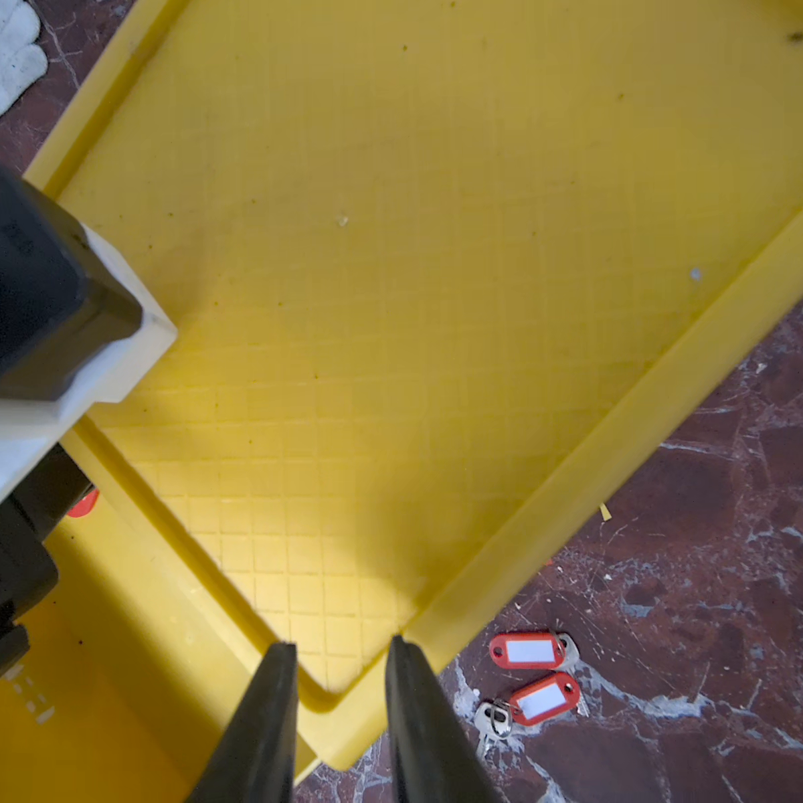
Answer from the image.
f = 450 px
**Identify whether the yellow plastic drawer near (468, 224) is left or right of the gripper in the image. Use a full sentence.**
In the photo, the yellow plastic drawer near (468, 224) is found to the right of the gripper.

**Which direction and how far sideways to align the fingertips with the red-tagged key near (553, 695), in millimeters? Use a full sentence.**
In the left-right direction, the red-tagged key near (553, 695) is displaced from the claw by 146 mm right.

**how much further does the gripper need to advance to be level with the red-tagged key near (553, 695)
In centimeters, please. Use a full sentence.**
Counting only the direction the gripper points, the red-tagged key near (553, 695) is ahead of the jaw tips by 13.3 cm.

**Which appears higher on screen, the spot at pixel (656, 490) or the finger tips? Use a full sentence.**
In the photo, the spot at pixel (656, 490) appears higher than the finger tips.

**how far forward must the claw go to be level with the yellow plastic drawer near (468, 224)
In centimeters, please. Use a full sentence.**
The forward offset of the yellow plastic drawer near (468, 224) from the gripper's fingertips along the gripper's pointing direction is 6.0 cm.

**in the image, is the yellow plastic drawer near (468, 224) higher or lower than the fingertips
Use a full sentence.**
In the image, the yellow plastic drawer near (468, 224) appears higher than the fingertips.

